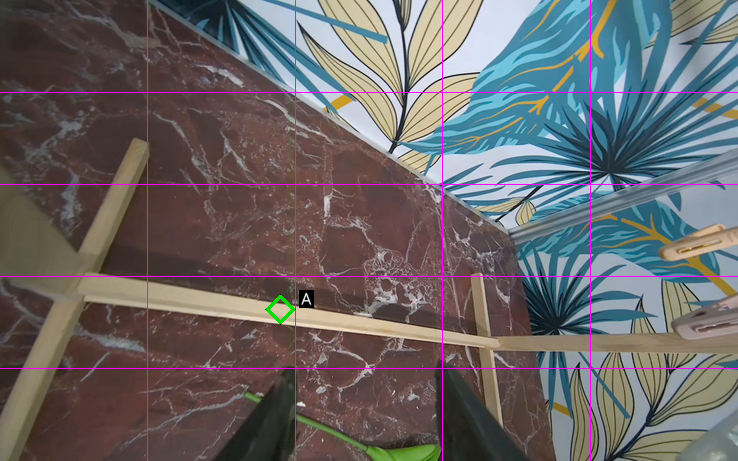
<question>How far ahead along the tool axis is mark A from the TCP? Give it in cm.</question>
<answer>14</answer>
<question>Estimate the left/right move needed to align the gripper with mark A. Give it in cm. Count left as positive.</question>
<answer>9</answer>
